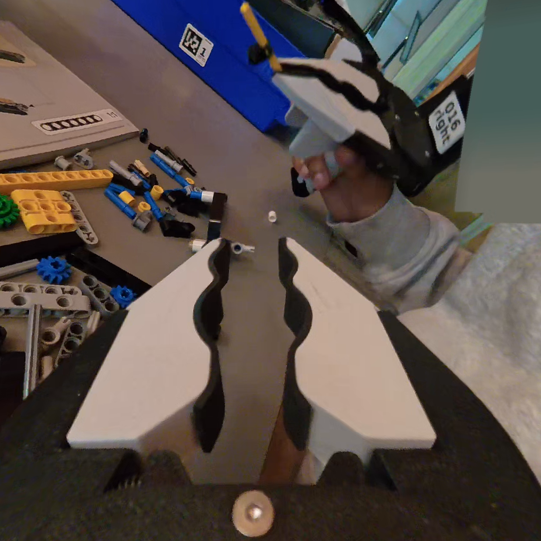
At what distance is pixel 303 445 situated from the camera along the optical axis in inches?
3.06

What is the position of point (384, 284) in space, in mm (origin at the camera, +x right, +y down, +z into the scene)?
(118, 14, 372)

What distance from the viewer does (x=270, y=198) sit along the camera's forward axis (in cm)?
36.2

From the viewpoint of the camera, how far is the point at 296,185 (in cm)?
35.6

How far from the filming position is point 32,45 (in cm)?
26.6

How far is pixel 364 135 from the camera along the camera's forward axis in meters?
0.246

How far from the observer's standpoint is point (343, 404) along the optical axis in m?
0.070

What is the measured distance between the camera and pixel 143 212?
0.219 meters

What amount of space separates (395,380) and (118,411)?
0.186ft

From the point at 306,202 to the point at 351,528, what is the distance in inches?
15.10

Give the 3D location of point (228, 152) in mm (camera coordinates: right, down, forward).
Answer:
(-45, -124, 369)

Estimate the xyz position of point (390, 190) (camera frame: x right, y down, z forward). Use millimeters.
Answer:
(112, -76, 337)

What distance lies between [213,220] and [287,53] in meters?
0.289

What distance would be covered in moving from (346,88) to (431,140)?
0.322 ft

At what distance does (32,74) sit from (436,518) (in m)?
0.322

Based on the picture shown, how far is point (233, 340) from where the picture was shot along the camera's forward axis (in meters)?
0.206

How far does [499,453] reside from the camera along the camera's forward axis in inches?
2.48
